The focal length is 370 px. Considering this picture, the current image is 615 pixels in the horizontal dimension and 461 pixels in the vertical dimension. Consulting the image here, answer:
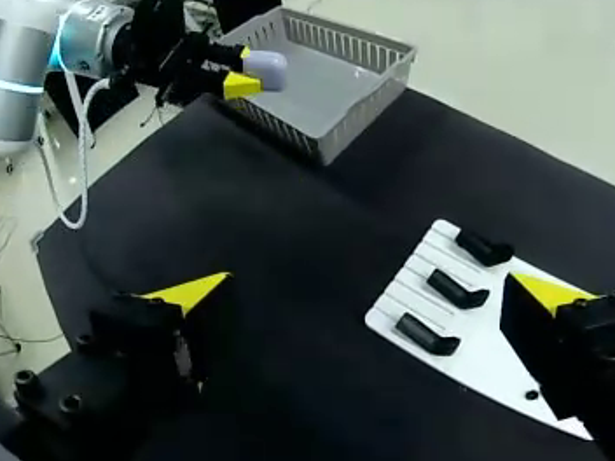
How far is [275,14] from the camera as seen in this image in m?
0.660

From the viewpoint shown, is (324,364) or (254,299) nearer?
(324,364)

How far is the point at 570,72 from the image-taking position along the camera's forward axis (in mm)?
1527

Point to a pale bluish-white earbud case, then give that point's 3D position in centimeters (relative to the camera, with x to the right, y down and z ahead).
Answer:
[264, 65], at (-4.9, -16.7, 35.4)

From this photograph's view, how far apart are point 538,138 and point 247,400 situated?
1.586 m

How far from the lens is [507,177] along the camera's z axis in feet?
1.455

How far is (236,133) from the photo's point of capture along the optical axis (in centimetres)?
58.8

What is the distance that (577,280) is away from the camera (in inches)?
13.80

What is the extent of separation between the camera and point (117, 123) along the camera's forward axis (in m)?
2.075

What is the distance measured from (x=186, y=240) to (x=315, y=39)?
1.485 ft

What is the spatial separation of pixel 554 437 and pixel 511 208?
11.53 inches

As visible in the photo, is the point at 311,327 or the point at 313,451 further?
the point at 311,327

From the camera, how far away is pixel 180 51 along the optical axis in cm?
36.3

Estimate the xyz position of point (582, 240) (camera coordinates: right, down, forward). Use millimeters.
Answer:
(337, 29, 371)

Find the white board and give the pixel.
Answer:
(500, 346)

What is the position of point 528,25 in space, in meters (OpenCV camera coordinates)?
(1.417, -1.307, 1.814)

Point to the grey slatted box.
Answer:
(352, 84)

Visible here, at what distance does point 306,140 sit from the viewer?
48.5 centimetres

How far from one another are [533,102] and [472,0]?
3.842ft

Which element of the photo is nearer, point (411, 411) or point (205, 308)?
point (205, 308)
